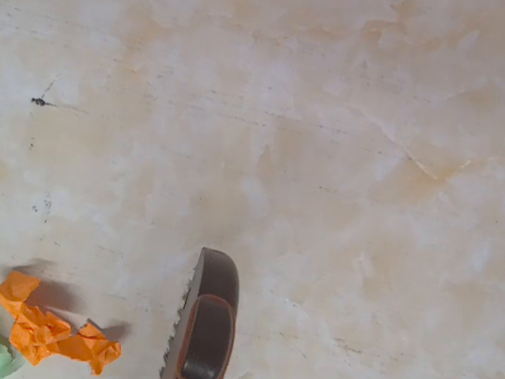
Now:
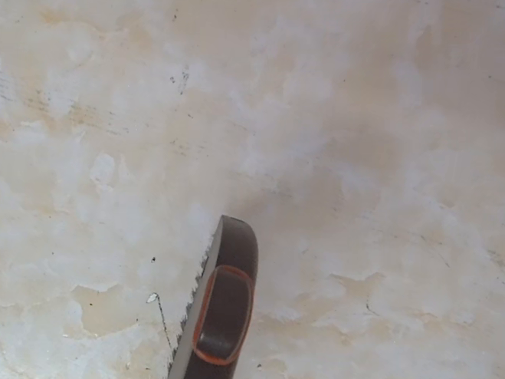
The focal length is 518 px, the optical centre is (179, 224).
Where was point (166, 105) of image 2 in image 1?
[30, 235]
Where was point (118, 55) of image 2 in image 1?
out of view
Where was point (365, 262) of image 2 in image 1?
[236, 364]
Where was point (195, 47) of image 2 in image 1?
[55, 174]
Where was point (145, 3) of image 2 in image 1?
out of view
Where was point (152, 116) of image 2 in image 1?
[16, 247]
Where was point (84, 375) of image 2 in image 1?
out of view
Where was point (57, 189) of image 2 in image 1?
out of view
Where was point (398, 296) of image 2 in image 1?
out of view
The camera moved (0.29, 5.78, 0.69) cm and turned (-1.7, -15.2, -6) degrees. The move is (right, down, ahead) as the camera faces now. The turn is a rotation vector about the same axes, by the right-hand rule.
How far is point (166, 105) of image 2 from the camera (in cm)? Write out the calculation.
In image 1: (30, 235)
Lens distortion: small, but non-square pixels can throw off triangulation
Depth ≈ 30.6 cm
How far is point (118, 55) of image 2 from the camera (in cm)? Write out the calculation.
In image 1: out of view, so can't triangulate
Depth ≈ 31.0 cm
